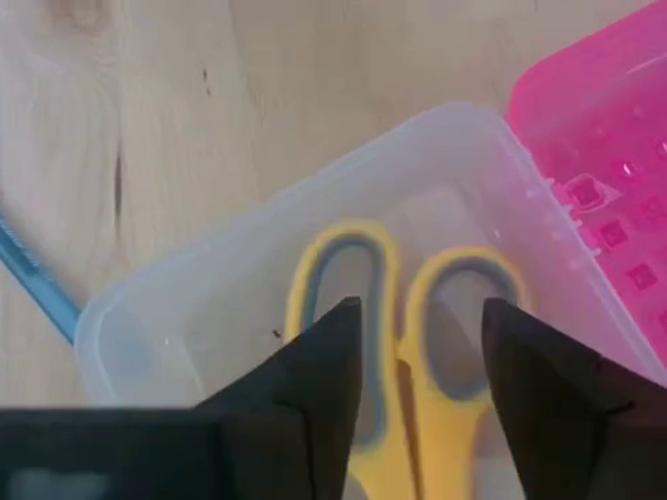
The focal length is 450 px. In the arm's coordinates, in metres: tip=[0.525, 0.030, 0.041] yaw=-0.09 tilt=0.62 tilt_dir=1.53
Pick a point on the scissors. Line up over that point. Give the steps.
Scissors: at (449, 410)
Spot straight below the gripper: (420, 334)
Offset right in the picture ≈ 0.008 m
Offset up in the picture ≈ -0.022 m
Picture right, in the arm's axes = (cos(yaw), sin(yaw)) = (cos(-0.09), sin(-0.09)) = (0.996, -0.090)
Picture up, in the arm's axes = (-sin(yaw), cos(yaw)) = (0.090, 0.996)
Move = offset right × picture right + offset up × picture up = 0.008 × (0.996, -0.090) + (-0.022) × (0.090, 0.996) = (0.006, -0.023) m
Goal = tip + move = (0.525, 0.030) + (0.006, -0.023) = (0.531, 0.007) m
Length of the move = √(0.006² + (-0.023)²) = 0.024 m
Lined up before the move (within 0.02 m)? 0.024 ≥ 0.02, so no
